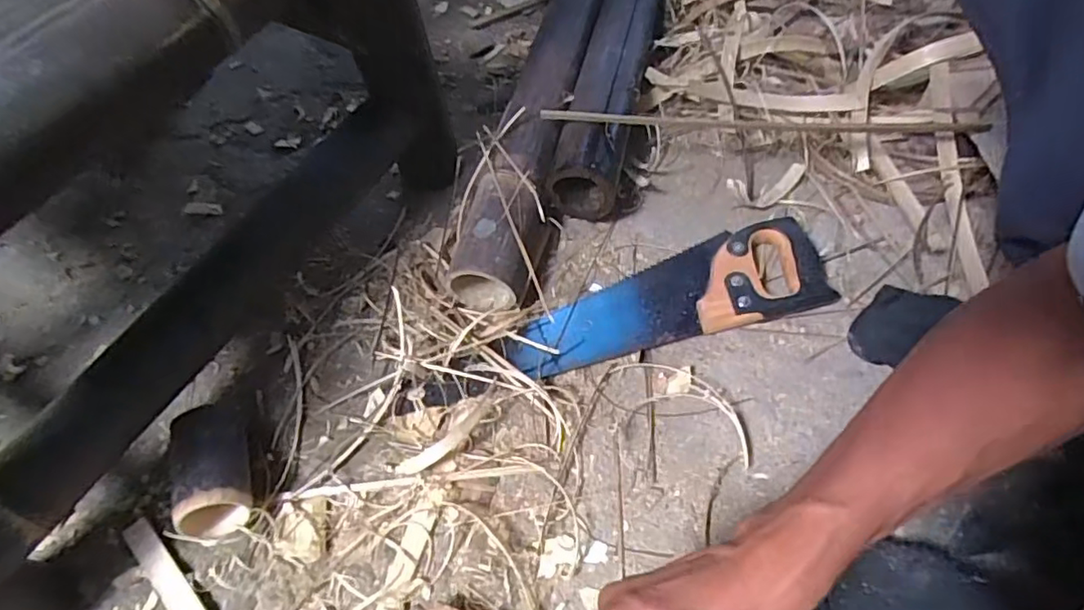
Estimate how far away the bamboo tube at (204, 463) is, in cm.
53.6
